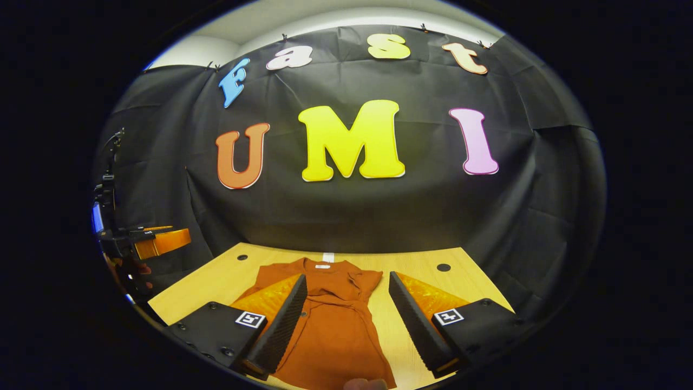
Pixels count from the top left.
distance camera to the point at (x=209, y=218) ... 69.4 cm
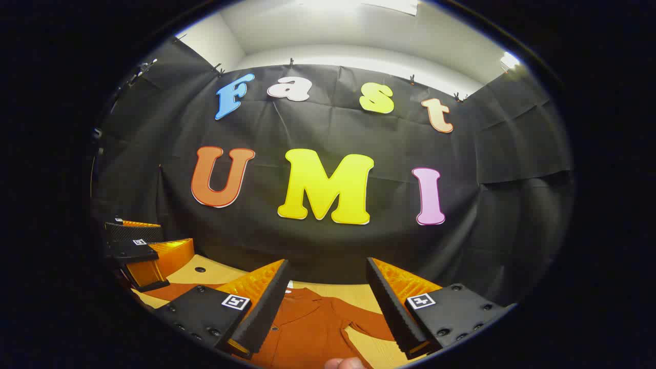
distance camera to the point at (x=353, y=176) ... 60.9 cm
